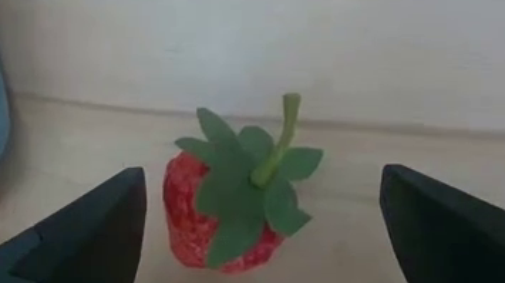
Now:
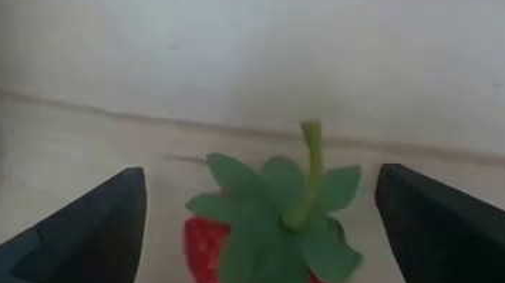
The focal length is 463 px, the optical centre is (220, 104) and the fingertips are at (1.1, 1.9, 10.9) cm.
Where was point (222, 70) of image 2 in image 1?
[216, 66]
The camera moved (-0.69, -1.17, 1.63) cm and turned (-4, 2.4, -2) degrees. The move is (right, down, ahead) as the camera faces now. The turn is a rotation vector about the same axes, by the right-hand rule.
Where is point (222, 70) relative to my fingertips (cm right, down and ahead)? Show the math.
Match in image 1: (216, 66)
Lens distortion: small
Without the rotation = (216, 66) rotated by (4, -2.4, 2) degrees = (198, 33)
Disparity in y = 33 - 70 = -37 px
Pixels from centre = 33 - 104 = -71 px
Depth = (focal length * move down - pixels from centre * move ahead) / disparity = (463 * (-1.17) - (-71) * 1.63) / (-37) = (-541.71 - (-115.73)) / (-37) = -425.98 / (-37) = 11.5 cm
Right of the camera = (x - centre x) * depth / focal length = (222 - 220) * 11.5 / 463 = 0.0 cm
Down from the camera = (y - centre y) * depth / focal length = (70 - 104) * 11.5 / 463 = -0.8 cm
Offset = (right, down, depth) - fingertips = (0.0, -0.8, 11.5) - (1.1, 1.9, 10.9) = (-1.1, -2.7, 0.6) cm
If I closed now, would that point be between the fingertips? no
